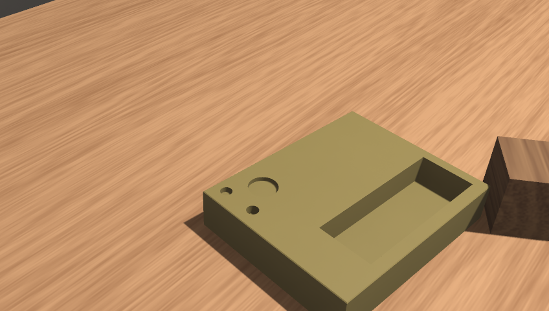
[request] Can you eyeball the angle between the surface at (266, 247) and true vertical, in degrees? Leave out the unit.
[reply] 0
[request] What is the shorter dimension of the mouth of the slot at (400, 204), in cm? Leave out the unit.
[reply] 4
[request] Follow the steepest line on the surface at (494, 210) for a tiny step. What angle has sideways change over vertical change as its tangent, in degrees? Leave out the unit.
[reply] 0
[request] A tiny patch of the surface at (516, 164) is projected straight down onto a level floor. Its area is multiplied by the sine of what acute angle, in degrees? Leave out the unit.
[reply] 90
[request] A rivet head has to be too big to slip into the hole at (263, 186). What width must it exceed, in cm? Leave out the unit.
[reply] 2
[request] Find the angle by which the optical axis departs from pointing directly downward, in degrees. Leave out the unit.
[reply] 53
